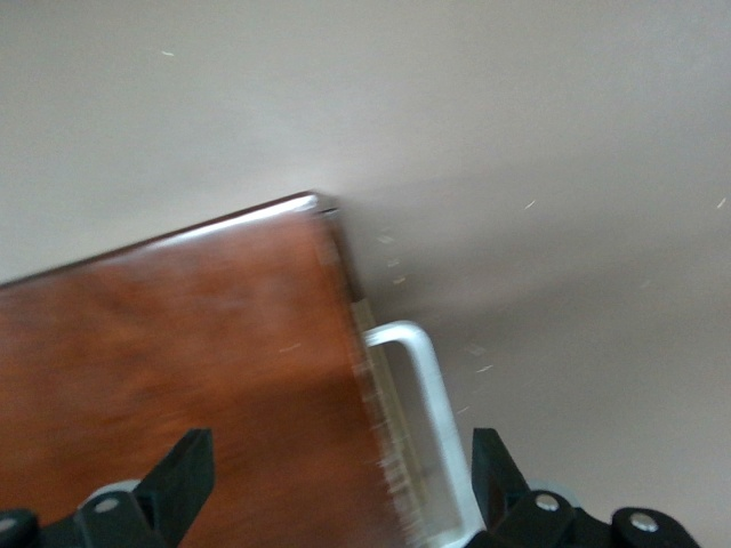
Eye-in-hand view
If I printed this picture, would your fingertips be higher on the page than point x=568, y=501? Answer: yes
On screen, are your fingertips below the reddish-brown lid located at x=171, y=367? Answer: yes
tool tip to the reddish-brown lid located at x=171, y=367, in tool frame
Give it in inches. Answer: 3.4 inches to the left, 0.5 inches up, 2.2 inches forward
